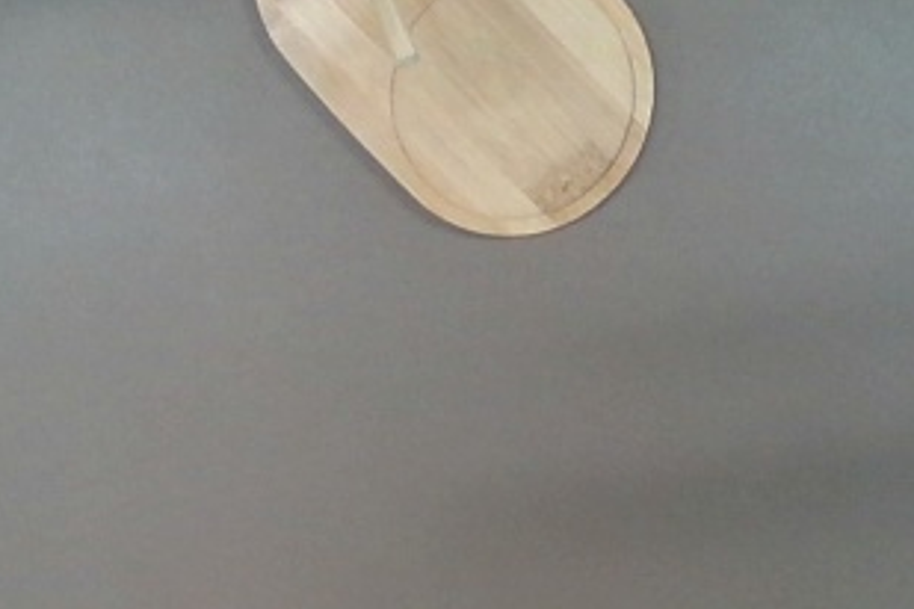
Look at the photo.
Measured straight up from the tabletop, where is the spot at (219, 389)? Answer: 0.0 centimetres
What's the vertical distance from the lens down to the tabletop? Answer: 59.5 centimetres
